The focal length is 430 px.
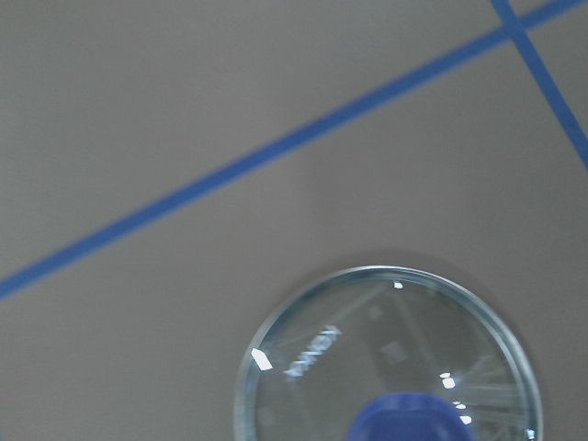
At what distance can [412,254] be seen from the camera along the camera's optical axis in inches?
10.18

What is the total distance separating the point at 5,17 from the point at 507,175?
32.8cm

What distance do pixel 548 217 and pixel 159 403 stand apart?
260mm

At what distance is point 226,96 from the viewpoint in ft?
0.86

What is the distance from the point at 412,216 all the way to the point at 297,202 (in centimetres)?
7.1

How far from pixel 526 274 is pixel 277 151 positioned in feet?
0.55

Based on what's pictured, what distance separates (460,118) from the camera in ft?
0.86

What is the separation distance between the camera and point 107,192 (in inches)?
10.26

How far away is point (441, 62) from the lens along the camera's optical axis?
265mm

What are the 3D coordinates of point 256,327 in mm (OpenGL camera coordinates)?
(-22, -63, -257)

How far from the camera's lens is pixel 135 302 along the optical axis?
257mm

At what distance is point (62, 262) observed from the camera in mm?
258

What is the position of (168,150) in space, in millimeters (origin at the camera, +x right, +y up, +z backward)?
(-77, 44, -262)

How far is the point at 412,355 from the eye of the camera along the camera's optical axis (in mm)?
252

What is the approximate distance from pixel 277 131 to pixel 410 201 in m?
0.09

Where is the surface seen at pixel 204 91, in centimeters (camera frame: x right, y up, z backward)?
(-5.5, 8.1, -26.4)

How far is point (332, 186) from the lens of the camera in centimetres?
26.1

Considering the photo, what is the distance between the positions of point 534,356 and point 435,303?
0.07m
